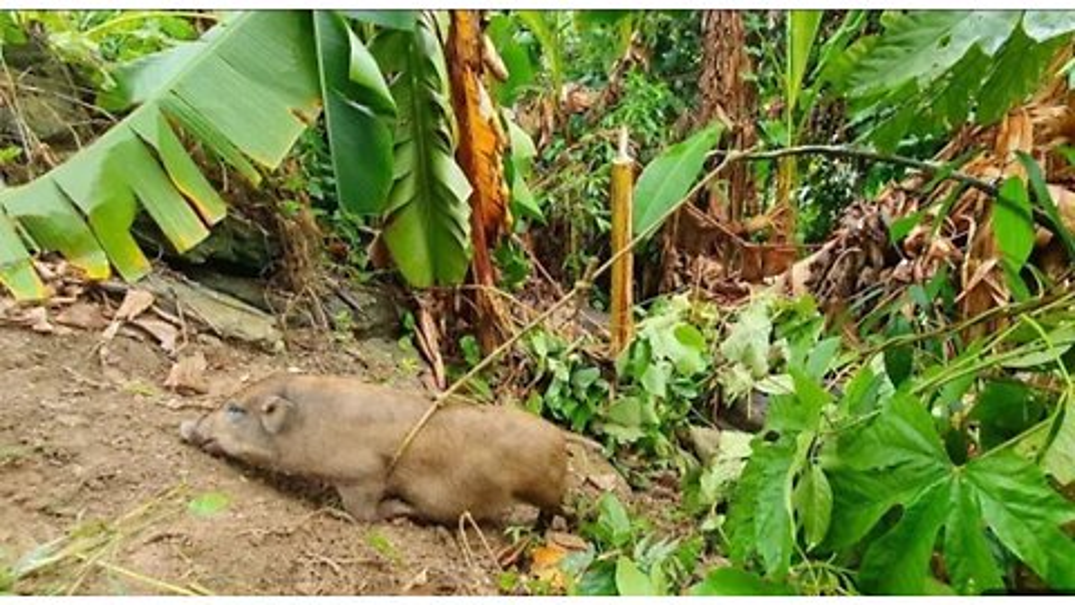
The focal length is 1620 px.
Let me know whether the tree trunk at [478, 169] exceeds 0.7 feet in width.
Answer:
no
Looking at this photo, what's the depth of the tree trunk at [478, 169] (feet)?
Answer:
roughly 15.7 feet
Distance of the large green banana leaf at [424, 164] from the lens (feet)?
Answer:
roughly 13.5 feet
